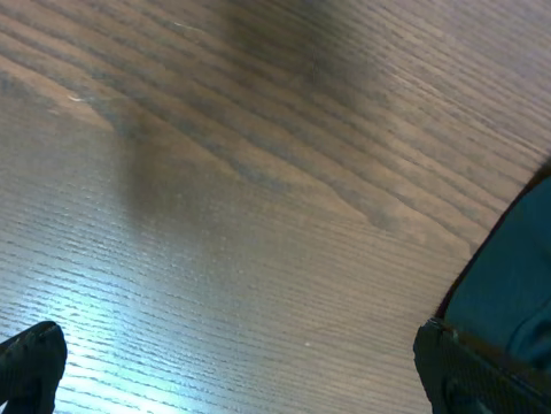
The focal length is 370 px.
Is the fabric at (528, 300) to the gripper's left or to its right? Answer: Right.
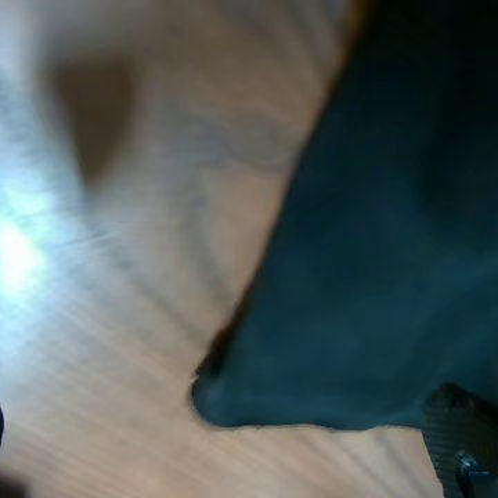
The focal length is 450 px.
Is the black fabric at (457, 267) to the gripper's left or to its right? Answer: Right.
